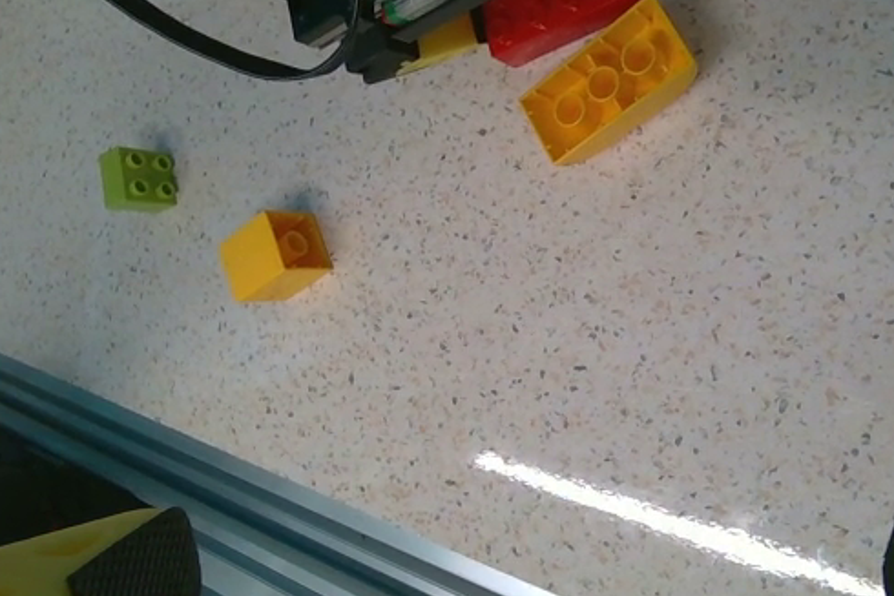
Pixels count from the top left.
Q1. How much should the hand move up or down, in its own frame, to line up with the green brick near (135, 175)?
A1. It's 5.2 cm down in the gripper's frame.

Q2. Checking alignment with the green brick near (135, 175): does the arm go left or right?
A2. Left, as far as I can tell.

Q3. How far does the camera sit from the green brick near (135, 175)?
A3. Its depth is about 39.7 cm.

